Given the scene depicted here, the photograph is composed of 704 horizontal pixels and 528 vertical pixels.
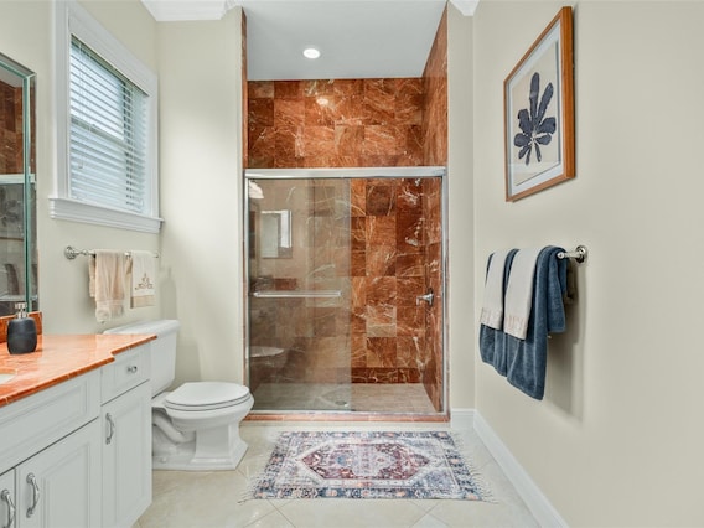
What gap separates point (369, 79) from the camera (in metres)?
3.67

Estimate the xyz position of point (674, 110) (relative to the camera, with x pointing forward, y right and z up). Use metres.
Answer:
(0.99, 0.78, 0.37)

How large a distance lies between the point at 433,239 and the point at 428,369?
41.1 inches

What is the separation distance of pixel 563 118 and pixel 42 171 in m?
2.08

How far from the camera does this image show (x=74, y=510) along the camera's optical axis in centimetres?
118

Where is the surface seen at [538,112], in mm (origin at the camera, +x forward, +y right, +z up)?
(1674, 761, 619)

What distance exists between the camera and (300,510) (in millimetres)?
1805

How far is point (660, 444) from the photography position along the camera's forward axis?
1.04 m

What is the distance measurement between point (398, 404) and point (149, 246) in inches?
79.4

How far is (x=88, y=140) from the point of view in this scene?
2088 mm

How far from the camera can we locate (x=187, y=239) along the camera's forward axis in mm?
2698

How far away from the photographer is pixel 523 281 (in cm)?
156

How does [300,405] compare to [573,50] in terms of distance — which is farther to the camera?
[300,405]

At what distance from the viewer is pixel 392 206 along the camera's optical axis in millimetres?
3375

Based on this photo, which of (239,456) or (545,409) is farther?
(239,456)

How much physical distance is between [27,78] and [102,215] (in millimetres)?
665

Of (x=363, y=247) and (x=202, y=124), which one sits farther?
(x=363, y=247)

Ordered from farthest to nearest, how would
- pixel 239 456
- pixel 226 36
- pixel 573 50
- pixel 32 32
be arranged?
1. pixel 226 36
2. pixel 239 456
3. pixel 32 32
4. pixel 573 50

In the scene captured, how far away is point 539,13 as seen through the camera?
1668 millimetres

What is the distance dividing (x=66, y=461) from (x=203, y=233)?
1721 mm

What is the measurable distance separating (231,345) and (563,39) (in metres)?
2.37

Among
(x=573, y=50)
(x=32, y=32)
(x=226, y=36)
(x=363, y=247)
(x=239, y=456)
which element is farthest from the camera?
(x=363, y=247)

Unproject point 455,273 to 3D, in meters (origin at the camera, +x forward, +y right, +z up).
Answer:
(2.66, 0.67, -0.06)
